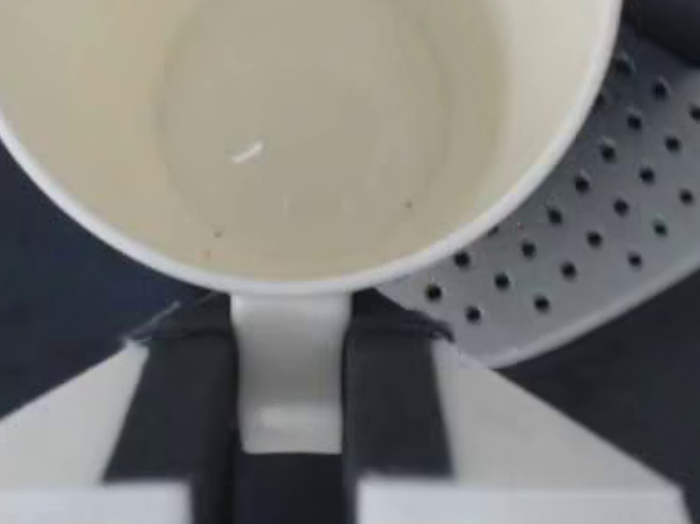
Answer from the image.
what is distance of the spot at [543, 267] to the camera
Reply in plain English.
It's roughly 24.5cm from the lens.
If I'm looking through this camera, how far away is the spot at [680, 367]? Reply in plain English.
About 27.6cm from the camera.
Report the depth value at the spot at [605, 145]. Reply in plain English.
The spot at [605, 145] sits about 25.1cm away.
